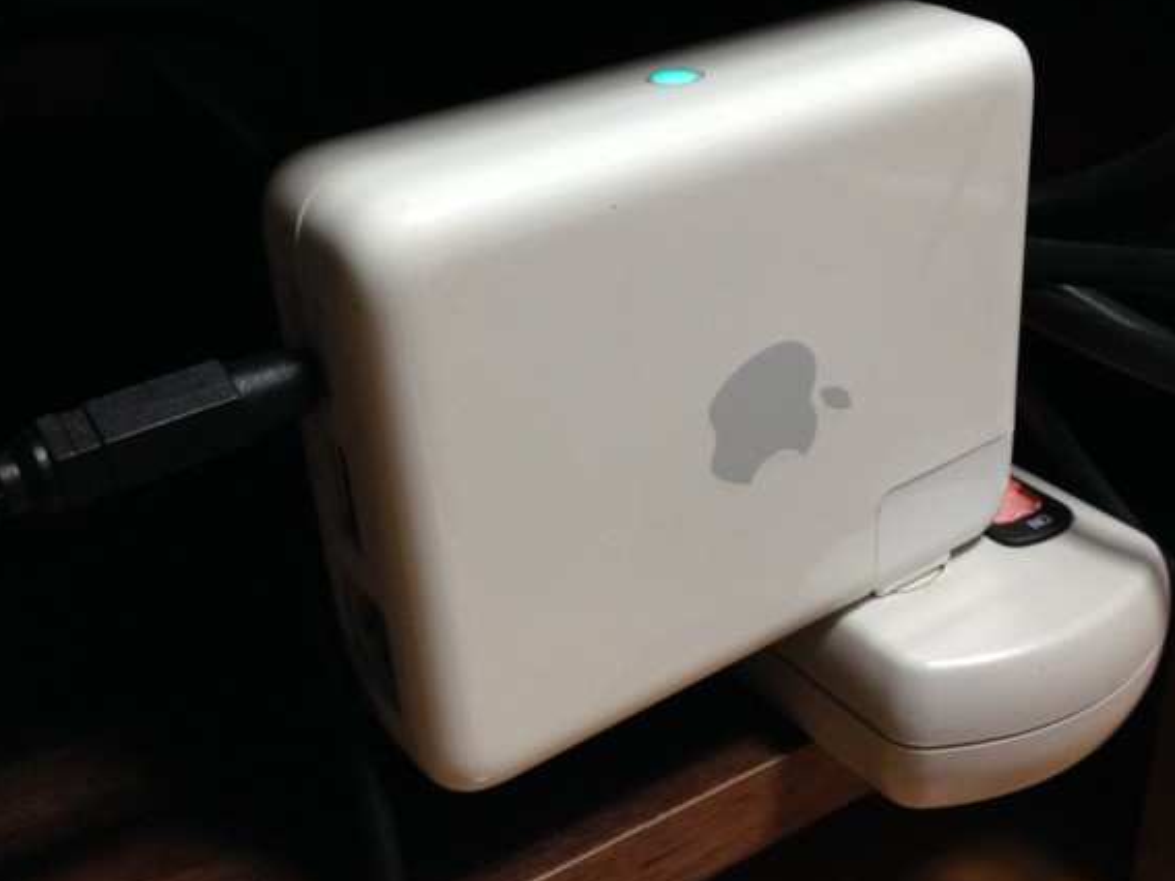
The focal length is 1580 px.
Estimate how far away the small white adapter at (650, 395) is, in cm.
19.5
